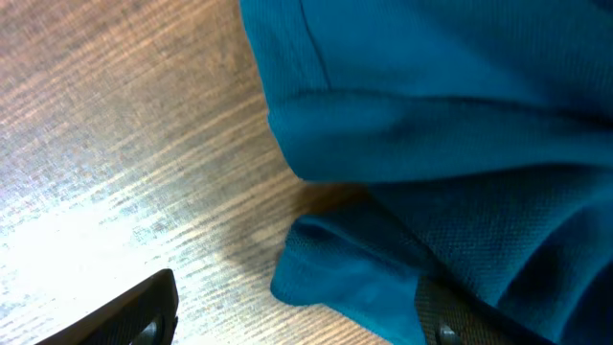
<question>From the tips of the fingers, how far forward along the approach axis is the blue cloth at (439, 97)?</question>
<answer>32 millimeters</answer>
<question>Lateral offset direction of the blue cloth at (439, 97) relative to the TCP: left or right?</question>
<answer>Right</answer>
<question>What up/down adjustment of the end effector, in its own frame, centers it on the blue cloth at (439, 97)?</question>
<answer>Up: 51 millimeters</answer>
